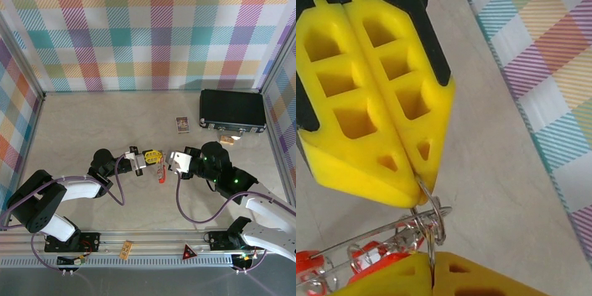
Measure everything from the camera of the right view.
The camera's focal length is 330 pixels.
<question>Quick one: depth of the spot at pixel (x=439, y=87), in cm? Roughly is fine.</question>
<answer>I'd estimate 10 centimetres.</answer>
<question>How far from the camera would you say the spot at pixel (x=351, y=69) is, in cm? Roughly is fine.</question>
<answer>Around 9 centimetres.</answer>
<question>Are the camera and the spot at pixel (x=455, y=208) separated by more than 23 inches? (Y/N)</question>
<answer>N.</answer>
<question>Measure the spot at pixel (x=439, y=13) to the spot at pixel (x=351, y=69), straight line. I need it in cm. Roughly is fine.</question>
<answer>They're about 64 centimetres apart.</answer>
